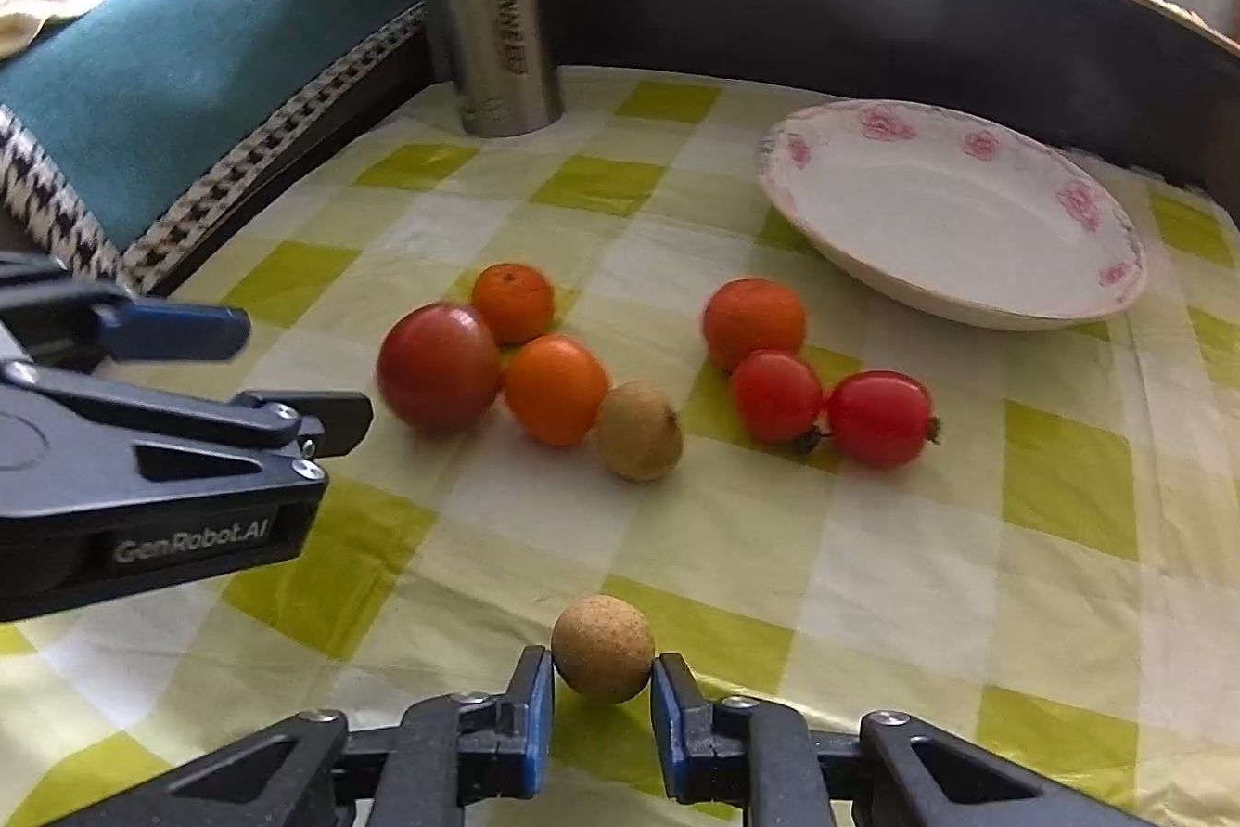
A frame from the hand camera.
width across the oval red tomato @ (440, 357) (cm) = 4.1
the small orange @ (553, 379) width across (cm) = 3.3
range the oval red tomato @ (440, 357) to the small orange @ (553, 379) (cm) = 3.6
the small orange @ (553, 379) vs the white flowered plate farther = white flowered plate
